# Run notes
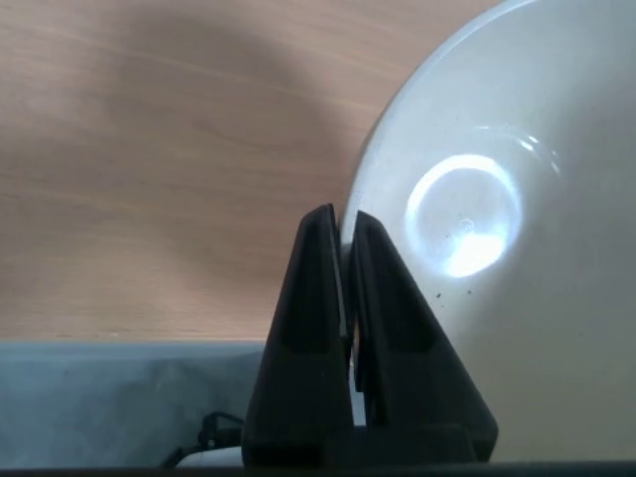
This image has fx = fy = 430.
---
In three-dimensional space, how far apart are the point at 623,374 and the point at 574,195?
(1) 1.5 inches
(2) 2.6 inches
2
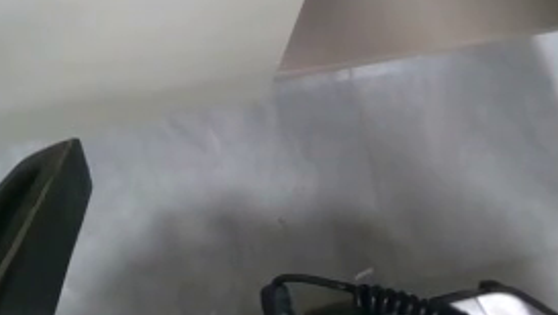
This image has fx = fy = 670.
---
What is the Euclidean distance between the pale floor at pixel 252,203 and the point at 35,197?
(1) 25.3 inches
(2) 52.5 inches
1
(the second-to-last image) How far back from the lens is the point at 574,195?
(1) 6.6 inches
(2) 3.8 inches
1
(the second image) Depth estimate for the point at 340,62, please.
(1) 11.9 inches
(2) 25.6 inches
2
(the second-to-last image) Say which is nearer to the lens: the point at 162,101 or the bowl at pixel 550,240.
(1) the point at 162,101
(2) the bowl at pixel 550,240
2
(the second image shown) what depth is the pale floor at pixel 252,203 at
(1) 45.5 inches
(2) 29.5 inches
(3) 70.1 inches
2
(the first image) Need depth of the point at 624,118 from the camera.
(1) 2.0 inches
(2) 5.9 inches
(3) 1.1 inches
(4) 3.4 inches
2
